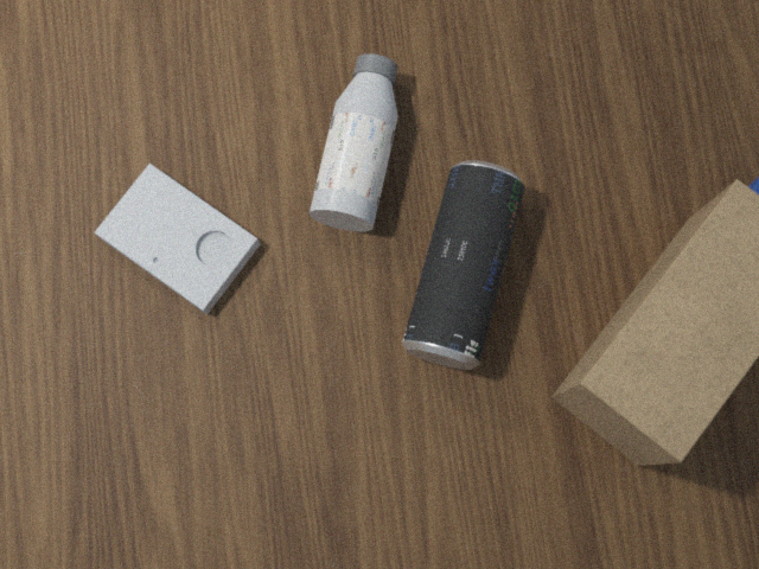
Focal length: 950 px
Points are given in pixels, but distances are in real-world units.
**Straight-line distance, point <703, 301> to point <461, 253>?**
approx. 15cm

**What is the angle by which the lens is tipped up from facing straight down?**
approx. 12°

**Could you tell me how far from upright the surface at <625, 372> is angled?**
approx. 90°

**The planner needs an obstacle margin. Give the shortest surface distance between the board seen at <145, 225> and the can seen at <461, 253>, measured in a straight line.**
approx. 12cm

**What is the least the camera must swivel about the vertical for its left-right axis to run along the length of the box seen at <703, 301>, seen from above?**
approx. 51°

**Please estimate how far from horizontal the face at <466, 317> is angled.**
approx. 20°

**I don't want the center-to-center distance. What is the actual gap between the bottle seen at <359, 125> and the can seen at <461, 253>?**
approx. 4cm

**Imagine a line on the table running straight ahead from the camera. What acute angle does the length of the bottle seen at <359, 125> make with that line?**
approx. 9°

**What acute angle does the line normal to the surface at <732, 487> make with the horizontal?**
approx. 90°

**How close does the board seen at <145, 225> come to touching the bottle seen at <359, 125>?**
approx. 4cm

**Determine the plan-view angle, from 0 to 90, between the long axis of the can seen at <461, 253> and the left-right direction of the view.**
approx. 74°

